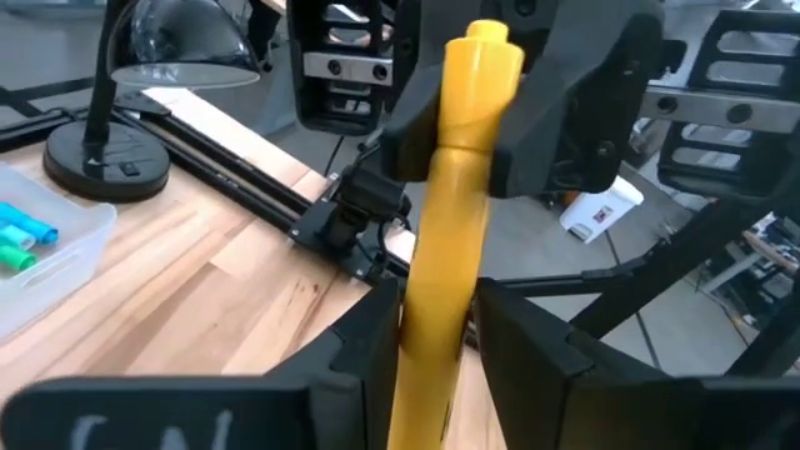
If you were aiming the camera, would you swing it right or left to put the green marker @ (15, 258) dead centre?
left
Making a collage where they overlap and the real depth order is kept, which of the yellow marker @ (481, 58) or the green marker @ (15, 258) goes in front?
the yellow marker
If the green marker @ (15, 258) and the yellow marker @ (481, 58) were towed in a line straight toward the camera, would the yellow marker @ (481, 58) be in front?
yes
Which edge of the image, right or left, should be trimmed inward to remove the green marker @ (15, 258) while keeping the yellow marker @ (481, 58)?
left
